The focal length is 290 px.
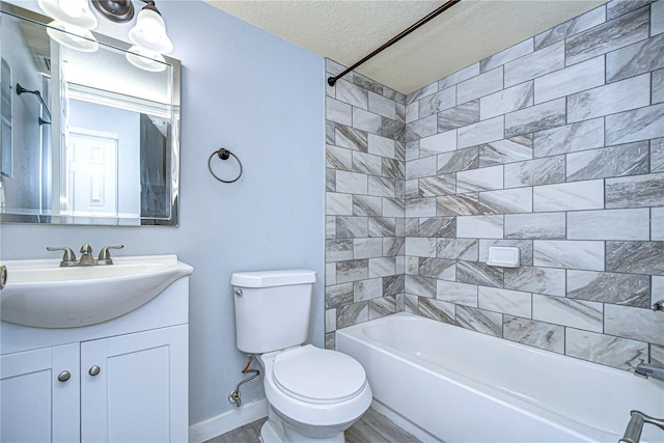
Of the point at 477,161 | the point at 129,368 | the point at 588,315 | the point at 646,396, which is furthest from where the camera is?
the point at 477,161

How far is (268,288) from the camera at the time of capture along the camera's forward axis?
1557 mm

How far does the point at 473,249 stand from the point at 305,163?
131 cm

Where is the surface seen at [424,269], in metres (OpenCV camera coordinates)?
(0.75, 0.39, 2.37)

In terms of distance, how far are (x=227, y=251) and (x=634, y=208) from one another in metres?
2.09

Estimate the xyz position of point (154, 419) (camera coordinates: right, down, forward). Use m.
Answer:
(-0.68, 0.75, 1.12)

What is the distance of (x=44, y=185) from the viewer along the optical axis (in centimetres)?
121

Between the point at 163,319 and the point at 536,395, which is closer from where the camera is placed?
the point at 163,319

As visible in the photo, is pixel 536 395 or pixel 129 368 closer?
pixel 129 368

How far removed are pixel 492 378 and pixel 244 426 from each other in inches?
60.4

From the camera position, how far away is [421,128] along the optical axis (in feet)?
7.97

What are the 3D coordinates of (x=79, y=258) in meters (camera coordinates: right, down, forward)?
(-1.06, 0.16, 1.23)

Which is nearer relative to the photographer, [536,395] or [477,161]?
[536,395]

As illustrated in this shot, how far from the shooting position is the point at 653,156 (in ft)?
4.58

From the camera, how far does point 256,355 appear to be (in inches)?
63.1

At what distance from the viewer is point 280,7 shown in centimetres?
159

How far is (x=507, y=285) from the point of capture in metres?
1.88

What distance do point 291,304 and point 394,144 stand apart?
1.59 metres

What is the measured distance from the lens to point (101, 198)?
1313mm

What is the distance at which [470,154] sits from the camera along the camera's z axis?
2.08 meters

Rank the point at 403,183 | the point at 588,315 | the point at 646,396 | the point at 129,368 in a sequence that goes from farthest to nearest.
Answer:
the point at 403,183
the point at 588,315
the point at 646,396
the point at 129,368

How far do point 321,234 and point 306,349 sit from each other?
2.42 feet

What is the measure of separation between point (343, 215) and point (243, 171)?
78 centimetres
